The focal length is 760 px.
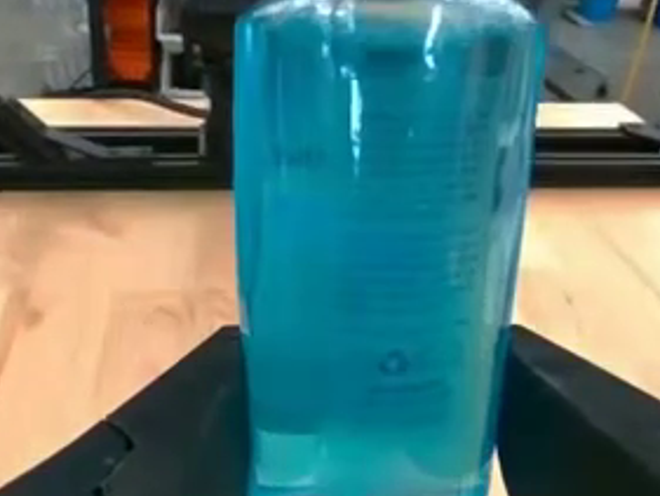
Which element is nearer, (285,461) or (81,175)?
(285,461)

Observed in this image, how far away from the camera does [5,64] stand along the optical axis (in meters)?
2.922

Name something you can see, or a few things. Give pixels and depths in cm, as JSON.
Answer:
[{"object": "blue bottle", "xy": [376, 222], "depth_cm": 8.6}]

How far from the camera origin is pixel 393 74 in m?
0.080

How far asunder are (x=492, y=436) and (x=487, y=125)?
4.2cm

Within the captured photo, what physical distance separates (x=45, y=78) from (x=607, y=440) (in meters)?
3.015

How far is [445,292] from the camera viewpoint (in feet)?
0.294

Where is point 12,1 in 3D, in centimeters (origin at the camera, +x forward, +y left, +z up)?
(364.4, 157.8, 122.4)

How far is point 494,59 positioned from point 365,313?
0.105 feet

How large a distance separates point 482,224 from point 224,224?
429 millimetres

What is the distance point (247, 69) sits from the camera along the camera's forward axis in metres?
0.086

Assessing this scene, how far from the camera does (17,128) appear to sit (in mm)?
512

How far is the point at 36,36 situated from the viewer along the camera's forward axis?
10.558 ft

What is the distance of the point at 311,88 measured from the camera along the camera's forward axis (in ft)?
0.270

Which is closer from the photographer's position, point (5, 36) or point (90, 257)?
point (90, 257)

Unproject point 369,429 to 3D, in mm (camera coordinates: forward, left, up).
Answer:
(94, -5, -22)

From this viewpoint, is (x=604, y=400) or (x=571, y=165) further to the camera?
(x=571, y=165)

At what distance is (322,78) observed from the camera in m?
0.081
